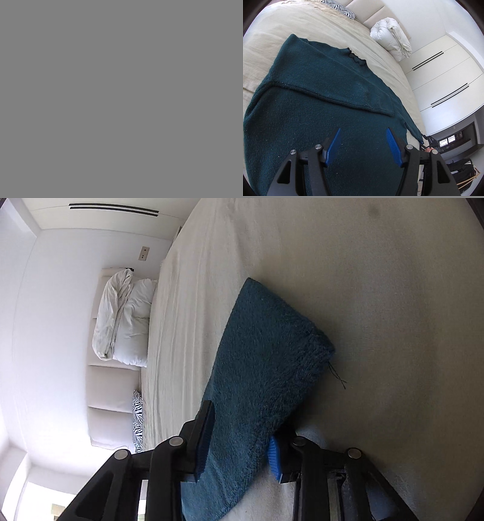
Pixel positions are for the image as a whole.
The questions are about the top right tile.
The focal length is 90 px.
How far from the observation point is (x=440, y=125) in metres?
1.301

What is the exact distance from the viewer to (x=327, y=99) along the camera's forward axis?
0.165 meters

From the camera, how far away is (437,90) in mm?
1477

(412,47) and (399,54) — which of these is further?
(412,47)

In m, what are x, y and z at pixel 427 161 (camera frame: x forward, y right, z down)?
(0.057, 0.058, 0.052)

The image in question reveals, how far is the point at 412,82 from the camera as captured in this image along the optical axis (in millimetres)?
2002

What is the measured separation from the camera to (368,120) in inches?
8.95

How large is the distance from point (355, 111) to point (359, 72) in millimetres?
163

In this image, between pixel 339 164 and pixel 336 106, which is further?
pixel 336 106

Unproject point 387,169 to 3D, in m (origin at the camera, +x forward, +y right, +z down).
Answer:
(0.195, 0.063, 0.175)

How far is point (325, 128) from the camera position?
0.142 meters

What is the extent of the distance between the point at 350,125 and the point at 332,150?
106 mm

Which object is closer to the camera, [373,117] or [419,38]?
[373,117]

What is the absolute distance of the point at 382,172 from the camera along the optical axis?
18.1 cm

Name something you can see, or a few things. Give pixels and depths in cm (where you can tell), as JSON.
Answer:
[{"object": "beige bed sheet", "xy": [295, 25]}, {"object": "folded white duvet", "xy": [392, 39], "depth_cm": 98.1}, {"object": "zebra pillow", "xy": [339, 7]}, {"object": "dark teal knit sweater", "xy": [315, 93], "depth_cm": 14.9}]

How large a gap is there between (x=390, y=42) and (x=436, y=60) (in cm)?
156.3

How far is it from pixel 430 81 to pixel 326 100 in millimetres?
2244

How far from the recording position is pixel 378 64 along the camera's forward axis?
0.550m
